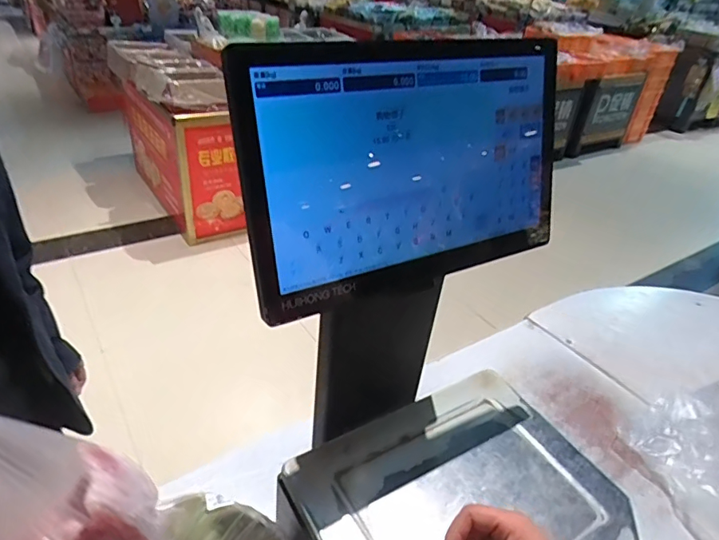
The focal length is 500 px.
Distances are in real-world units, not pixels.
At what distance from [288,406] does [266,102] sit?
1.601 m

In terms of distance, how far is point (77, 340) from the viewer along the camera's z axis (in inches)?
78.76

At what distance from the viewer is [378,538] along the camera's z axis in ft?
1.736

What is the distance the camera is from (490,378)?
2.371 ft

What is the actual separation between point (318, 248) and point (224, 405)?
158.2 centimetres

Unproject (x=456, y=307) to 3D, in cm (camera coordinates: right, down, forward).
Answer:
(43.3, 16.9, 223.3)

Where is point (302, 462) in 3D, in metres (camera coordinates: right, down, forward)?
(-0.069, 0.233, 0.602)

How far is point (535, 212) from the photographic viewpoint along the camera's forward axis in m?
0.597

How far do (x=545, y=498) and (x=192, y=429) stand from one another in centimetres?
157.9

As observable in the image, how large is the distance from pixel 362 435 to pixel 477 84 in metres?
0.440

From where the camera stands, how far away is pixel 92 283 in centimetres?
227.4

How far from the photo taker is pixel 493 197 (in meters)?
0.562

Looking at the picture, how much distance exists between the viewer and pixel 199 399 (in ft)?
6.442

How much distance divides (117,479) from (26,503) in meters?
0.058

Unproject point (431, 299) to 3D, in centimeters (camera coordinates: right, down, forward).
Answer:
(8.6, 3.6, 59.9)

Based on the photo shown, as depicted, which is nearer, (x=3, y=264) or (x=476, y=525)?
(x=476, y=525)

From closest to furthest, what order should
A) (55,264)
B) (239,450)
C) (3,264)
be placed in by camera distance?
(3,264) < (239,450) < (55,264)

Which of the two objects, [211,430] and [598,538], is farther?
[211,430]

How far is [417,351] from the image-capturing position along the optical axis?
2.190 feet

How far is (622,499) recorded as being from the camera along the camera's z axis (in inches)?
22.76

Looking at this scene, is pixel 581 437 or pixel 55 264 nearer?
pixel 581 437

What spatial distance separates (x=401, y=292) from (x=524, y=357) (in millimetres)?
552

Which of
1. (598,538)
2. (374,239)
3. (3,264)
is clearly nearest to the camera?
(374,239)
